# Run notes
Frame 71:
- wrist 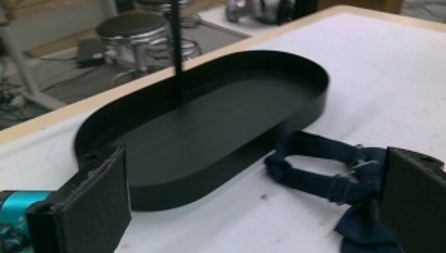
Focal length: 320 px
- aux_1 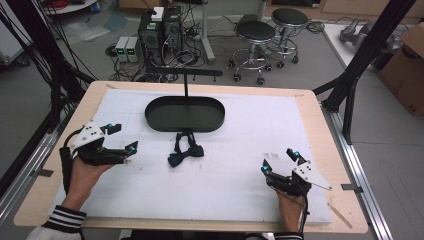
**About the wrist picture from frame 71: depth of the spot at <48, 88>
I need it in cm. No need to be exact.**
~193 centimeters

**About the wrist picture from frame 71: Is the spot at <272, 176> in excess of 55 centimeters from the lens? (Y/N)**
N

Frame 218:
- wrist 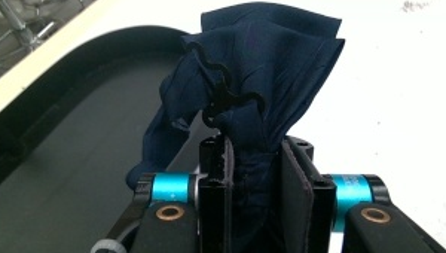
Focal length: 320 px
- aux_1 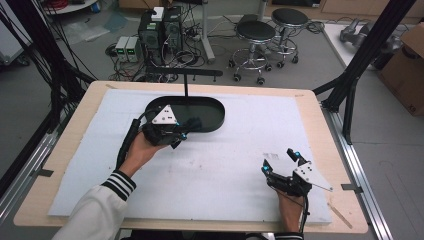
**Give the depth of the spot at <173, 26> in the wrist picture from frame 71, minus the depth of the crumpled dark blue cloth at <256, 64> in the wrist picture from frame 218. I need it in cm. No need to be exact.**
26 centimeters

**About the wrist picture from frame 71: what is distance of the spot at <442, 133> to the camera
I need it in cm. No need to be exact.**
~32 centimeters

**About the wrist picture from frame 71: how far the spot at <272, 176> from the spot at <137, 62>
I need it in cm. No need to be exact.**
~141 centimeters

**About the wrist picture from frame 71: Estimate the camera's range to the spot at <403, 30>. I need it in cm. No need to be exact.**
~57 centimeters

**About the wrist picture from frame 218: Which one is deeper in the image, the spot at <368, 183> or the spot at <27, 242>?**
the spot at <27, 242>

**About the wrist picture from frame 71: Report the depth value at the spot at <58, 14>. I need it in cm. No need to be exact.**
~170 centimeters

